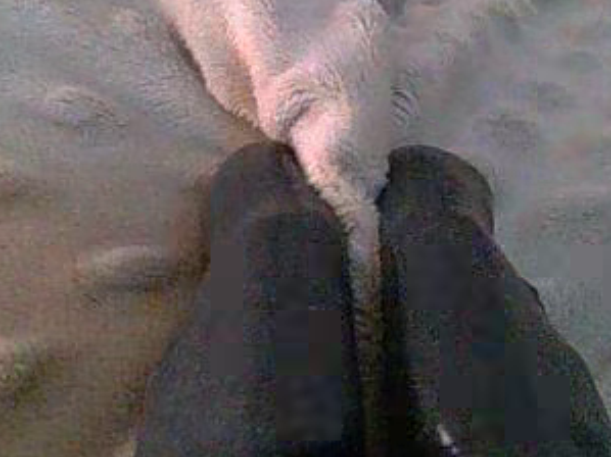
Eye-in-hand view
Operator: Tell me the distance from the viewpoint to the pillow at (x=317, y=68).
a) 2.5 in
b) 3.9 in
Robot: b) 3.9 in
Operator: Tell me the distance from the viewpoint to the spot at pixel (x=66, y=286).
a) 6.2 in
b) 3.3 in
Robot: b) 3.3 in
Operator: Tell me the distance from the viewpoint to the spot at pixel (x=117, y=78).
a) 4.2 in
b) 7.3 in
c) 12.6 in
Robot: a) 4.2 in
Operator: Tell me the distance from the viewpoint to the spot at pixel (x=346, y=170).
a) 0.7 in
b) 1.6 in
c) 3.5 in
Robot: c) 3.5 in
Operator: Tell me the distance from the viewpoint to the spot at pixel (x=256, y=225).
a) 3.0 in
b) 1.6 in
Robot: a) 3.0 in
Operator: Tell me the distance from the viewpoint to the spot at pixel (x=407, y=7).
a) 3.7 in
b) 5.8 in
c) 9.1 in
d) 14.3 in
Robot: b) 5.8 in
